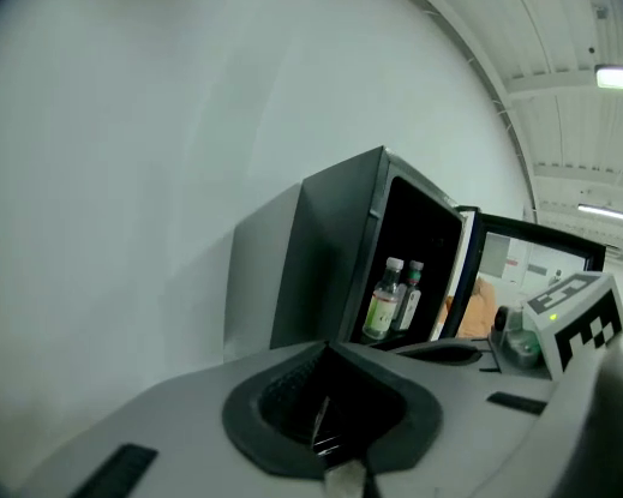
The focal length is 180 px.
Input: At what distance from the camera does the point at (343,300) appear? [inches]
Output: Maybe 11.1 inches.
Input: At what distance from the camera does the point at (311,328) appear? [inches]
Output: Maybe 14.4 inches.
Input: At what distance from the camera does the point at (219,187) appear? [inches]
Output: Maybe 16.7 inches.
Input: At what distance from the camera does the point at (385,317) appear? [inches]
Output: Maybe 15.7 inches.
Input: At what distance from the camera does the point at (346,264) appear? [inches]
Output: Maybe 11.5 inches.
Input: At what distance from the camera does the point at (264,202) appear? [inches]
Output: Maybe 21.3 inches.
